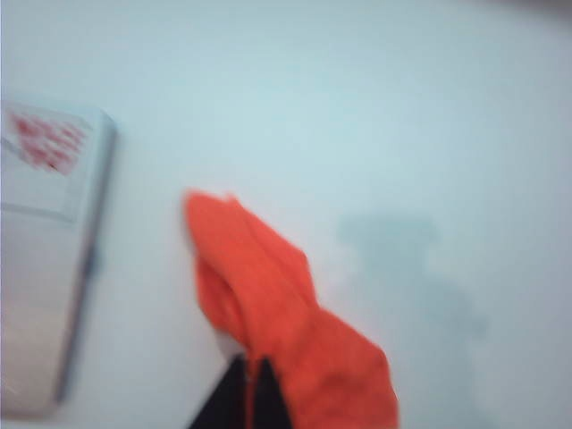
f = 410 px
depth of the surface at [330, 346]
I need it in millimetres. Answer: 348mm
Estimate how far from the lens the surface at [131, 371] is. I need it in millimetres. Answer: 333mm
Which is the more distant of the surface at [109, 240] and the surface at [333, 121]? Answer: The surface at [333, 121]
